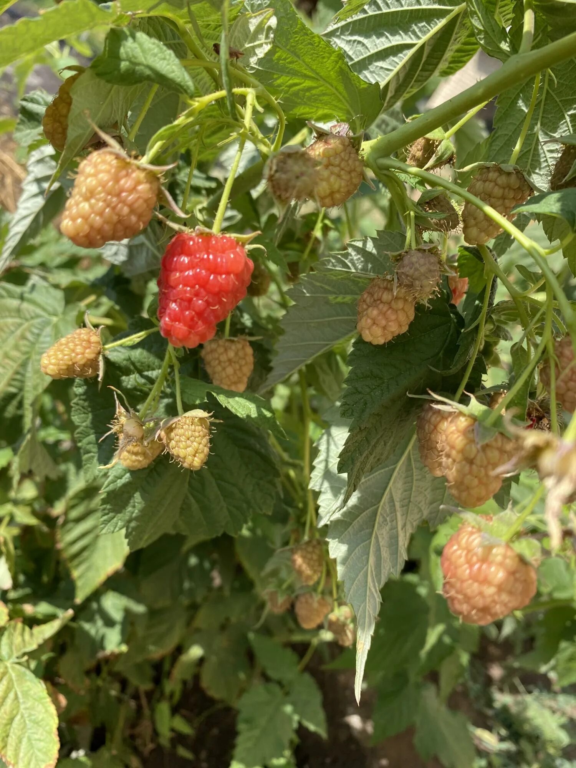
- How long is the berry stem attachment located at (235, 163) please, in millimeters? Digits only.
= 29
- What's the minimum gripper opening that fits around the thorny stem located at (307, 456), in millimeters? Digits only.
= 2
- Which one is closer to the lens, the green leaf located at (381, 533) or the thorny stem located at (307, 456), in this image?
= green leaf
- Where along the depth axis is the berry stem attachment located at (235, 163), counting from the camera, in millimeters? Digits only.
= 166
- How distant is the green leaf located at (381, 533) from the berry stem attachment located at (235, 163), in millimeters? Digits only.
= 100
